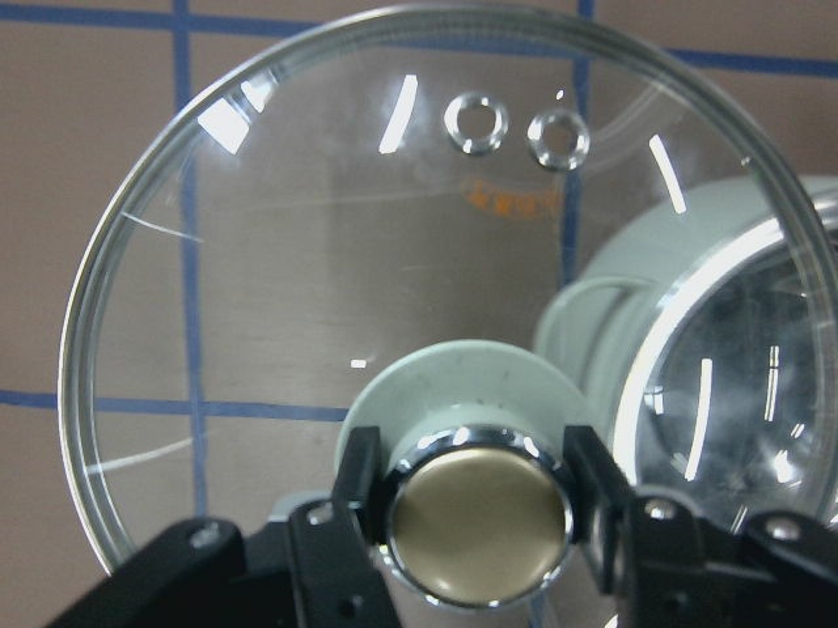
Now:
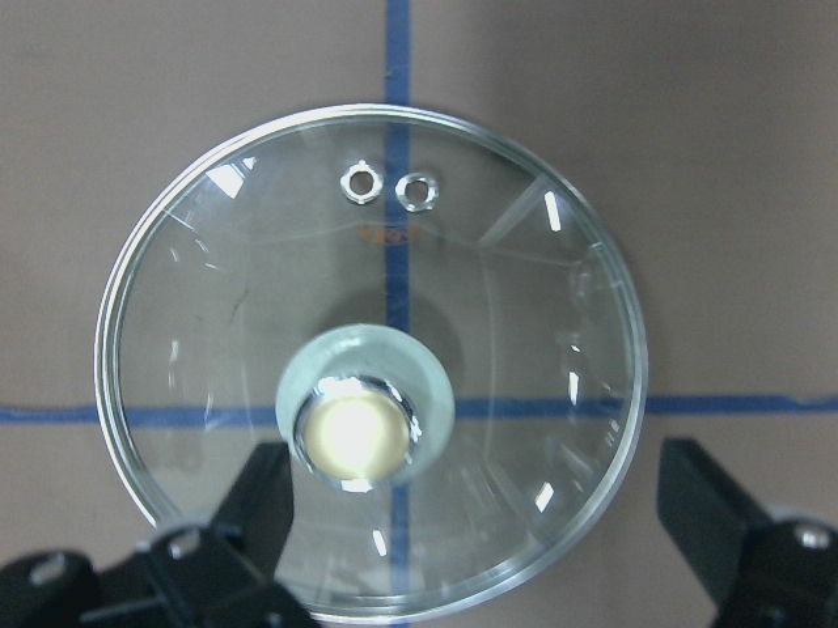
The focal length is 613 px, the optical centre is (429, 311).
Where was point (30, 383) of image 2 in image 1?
out of view
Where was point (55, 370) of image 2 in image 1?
out of view
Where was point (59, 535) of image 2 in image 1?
out of view
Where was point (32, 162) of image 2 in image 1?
out of view
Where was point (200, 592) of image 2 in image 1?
on the gripper
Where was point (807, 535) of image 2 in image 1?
on the gripper
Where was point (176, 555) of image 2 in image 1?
on the gripper
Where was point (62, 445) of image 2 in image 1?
out of view
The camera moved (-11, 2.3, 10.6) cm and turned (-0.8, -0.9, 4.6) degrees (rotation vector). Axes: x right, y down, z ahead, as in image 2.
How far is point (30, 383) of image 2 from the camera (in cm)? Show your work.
In image 1: out of view, so can't triangulate
Depth ≈ 30.0 cm
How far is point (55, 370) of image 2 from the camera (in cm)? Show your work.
In image 1: out of view, so can't triangulate
Depth ≈ 29.9 cm
